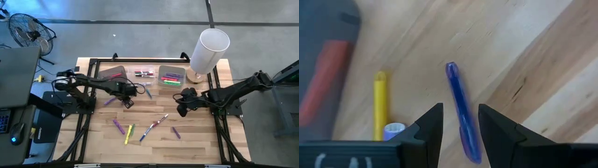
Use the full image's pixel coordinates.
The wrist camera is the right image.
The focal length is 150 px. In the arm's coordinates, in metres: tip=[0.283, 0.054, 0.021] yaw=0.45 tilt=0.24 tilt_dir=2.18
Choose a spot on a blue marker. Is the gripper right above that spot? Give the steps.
Blue marker: pixel (462, 112)
Spot straight below the gripper: (462, 107)
Offset right in the picture ≈ -0.001 m
Offset up in the picture ≈ -0.004 m
Picture right, in the arm's axes = (cos(yaw), sin(yaw)) = (cos(0.45), sin(0.45)) = (0.900, 0.435)
Picture up, in the arm's axes = (-sin(yaw), cos(yaw)) = (-0.435, 0.900)
Move = offset right × picture right + offset up × picture up = -0.001 × (0.900, 0.435) + (-0.004) × (-0.435, 0.900) = (0.001, -0.004) m
New position = tip + move = (0.283, 0.054) + (0.001, -0.004) = (0.284, 0.050) m
Length of the move = √(0.001² + (-0.004)²) = 0.004 m
Lined up (within 0.02 m)? 0.004 < 0.02, so yes
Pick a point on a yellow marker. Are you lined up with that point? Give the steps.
Yellow marker: pixel (381, 105)
Spot straight below the gripper: (462, 107)
Offset right in the picture ≈ -0.071 m
Offset up in the picture ≈ 0.001 m
Picture right, in the arm's axes = (cos(yaw), sin(yaw)) = (cos(0.45), sin(0.45)) = (0.900, 0.435)
Picture up, in the arm's axes = (-sin(yaw), cos(yaw)) = (-0.435, 0.900)
Move = offset right × picture right + offset up × picture up = -0.071 × (0.900, 0.435) + 0.001 × (-0.435, 0.900) = (-0.064, -0.030) m
New position = tip + move = (0.283, 0.054) + (-0.064, -0.030) = (0.219, 0.024) m
Length of the move = √((-0.064)² + (-0.030)²) = 0.071 m
Lined up (within 0.02 m)? 0.071 ≥ 0.02, so no
